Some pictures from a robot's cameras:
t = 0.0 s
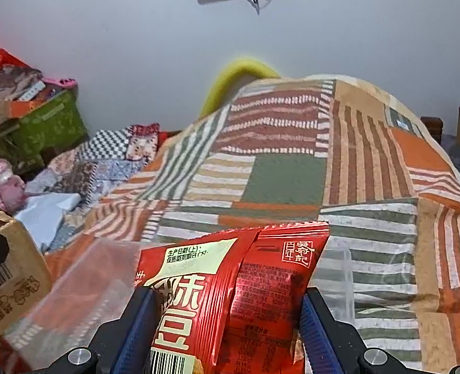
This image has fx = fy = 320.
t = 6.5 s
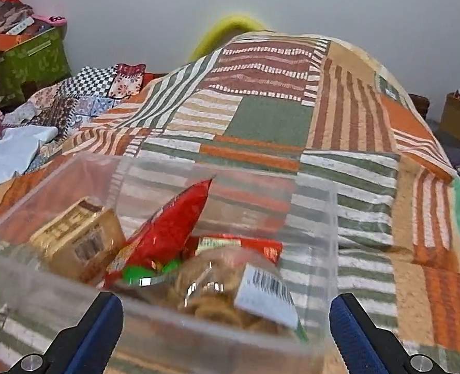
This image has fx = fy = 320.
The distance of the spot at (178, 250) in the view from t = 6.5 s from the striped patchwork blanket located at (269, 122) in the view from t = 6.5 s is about eleven inches.
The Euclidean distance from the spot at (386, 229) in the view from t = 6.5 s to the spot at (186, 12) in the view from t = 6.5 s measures fifty-six inches.
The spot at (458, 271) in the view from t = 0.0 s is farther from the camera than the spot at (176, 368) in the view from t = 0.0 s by eight inches.
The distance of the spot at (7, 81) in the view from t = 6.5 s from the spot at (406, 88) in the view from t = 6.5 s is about seventy-seven inches.
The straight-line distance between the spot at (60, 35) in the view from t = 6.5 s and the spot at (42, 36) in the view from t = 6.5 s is six inches.
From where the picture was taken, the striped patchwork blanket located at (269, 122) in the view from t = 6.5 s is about seventeen inches away.
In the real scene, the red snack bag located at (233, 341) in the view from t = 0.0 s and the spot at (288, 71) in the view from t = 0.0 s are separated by fifty-eight inches, point to point.
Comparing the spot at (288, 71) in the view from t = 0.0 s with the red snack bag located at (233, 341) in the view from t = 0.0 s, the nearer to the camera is the red snack bag located at (233, 341) in the view from t = 0.0 s.
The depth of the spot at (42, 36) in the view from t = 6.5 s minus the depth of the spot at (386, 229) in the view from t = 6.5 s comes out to forty inches.
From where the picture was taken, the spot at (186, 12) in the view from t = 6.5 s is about fifty-four inches away.
